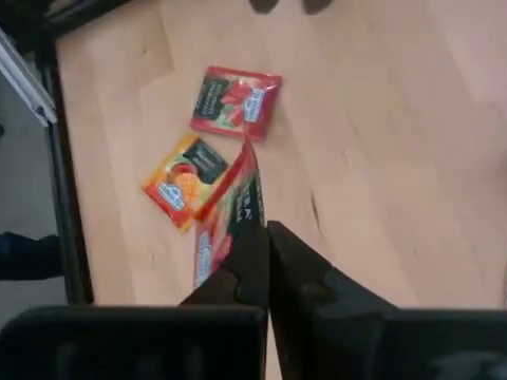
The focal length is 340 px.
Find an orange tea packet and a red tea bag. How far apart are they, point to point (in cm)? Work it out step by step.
Orange tea packet: at (177, 186), depth ≈ 32.7 cm
Red tea bag: at (239, 93), depth ≈ 32.6 cm
Offset in the image plane ≈ 10.6 cm
Depth offset = 32.7 − 32.6 = 0.1 cm
Total distance = √(offset in the image plane² + depth offset²) = √(10.6² + 0.1²) = 10.6 cm
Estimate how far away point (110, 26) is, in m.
0.393
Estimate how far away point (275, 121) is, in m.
0.314
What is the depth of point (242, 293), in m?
0.063
